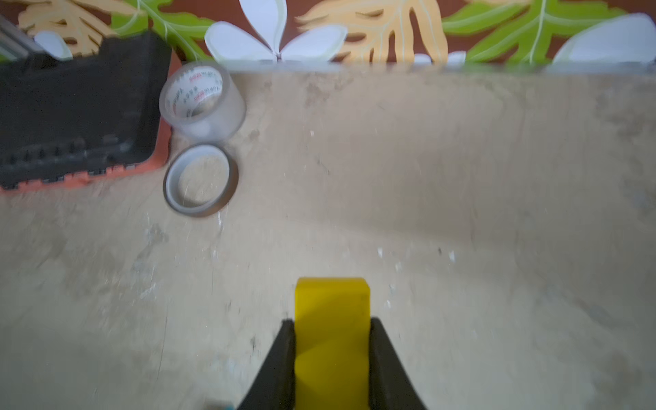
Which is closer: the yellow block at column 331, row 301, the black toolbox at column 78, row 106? The yellow block.
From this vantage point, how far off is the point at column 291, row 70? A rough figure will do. Roughly 346 mm.
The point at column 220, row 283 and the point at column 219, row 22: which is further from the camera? The point at column 219, row 22.
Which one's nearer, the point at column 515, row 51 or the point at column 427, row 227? The point at column 427, row 227.
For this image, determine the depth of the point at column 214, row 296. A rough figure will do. Roughly 254 mm.
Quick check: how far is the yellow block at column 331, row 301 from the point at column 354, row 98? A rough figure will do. Roughly 284 mm.
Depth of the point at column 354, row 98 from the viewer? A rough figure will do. Roughly 313 mm.
